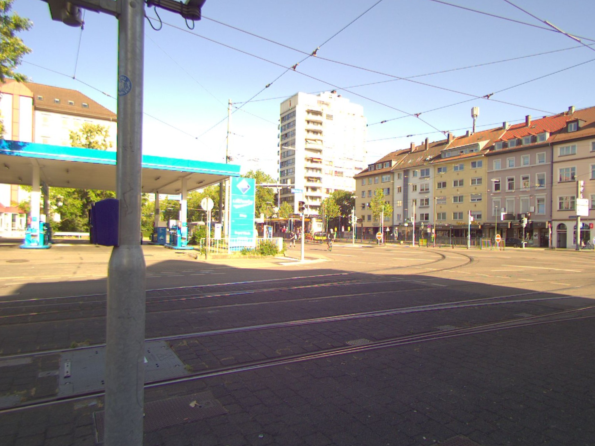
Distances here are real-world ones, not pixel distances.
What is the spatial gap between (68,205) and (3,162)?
25313mm

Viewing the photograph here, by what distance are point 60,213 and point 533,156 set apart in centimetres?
6407

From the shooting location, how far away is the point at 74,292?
7.86 metres

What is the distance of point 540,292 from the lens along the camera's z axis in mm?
8804

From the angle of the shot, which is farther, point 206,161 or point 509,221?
point 509,221

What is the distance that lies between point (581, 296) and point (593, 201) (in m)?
53.6

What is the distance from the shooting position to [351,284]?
31.0 feet

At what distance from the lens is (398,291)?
27.8 ft

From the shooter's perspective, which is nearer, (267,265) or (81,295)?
(81,295)

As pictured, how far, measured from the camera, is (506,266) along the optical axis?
14880mm

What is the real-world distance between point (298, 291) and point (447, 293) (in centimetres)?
318

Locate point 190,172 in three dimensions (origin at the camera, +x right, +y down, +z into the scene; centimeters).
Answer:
(-665, -304, 2399)

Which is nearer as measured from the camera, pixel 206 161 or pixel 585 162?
pixel 206 161

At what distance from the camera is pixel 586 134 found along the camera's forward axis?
51137 millimetres

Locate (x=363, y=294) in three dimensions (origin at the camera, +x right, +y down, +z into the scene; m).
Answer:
(1.36, 1.44, 7.96)

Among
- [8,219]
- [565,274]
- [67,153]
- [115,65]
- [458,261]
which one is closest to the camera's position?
[115,65]

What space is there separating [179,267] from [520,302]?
11282mm

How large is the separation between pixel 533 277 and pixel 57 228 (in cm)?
5120

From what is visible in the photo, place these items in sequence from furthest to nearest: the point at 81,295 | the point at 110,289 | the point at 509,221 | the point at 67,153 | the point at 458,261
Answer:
the point at 509,221 → the point at 67,153 → the point at 458,261 → the point at 110,289 → the point at 81,295

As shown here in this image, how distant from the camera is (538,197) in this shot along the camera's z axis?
56.9m

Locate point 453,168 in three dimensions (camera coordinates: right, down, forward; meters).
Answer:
(27.81, -9.41, 69.23)

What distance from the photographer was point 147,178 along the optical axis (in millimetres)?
28549

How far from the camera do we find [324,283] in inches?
379
